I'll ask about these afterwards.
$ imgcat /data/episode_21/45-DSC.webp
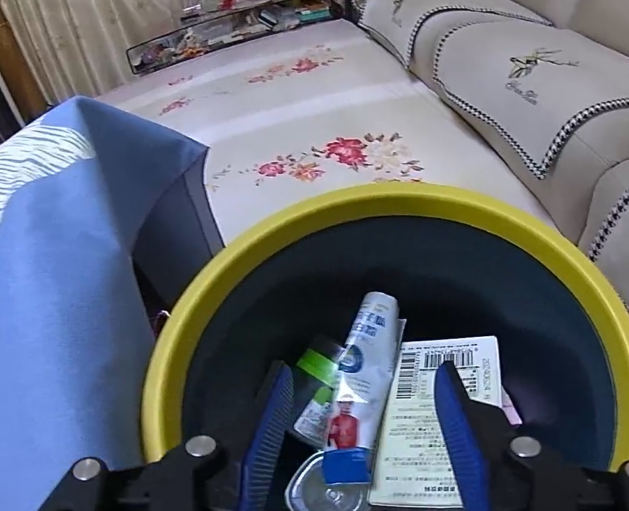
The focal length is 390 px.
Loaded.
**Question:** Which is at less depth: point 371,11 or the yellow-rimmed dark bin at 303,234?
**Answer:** yellow-rimmed dark bin at 303,234

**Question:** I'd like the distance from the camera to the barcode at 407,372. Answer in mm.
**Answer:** 224

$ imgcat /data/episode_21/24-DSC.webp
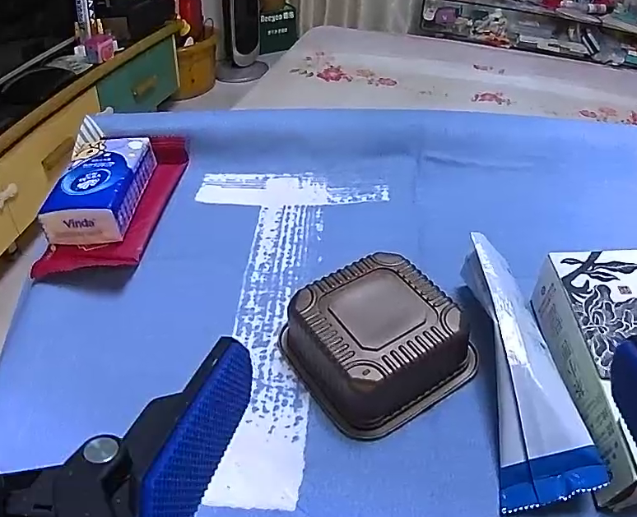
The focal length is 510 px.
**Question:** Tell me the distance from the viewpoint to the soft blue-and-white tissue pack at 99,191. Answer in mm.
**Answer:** 264

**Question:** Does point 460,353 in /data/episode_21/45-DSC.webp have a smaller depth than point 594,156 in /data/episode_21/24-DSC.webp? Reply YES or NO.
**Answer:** YES.

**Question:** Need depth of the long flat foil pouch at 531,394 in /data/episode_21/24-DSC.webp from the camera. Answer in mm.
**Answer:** 171

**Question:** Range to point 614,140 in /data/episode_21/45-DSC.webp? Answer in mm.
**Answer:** 551

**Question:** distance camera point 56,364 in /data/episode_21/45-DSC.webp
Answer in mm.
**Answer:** 133

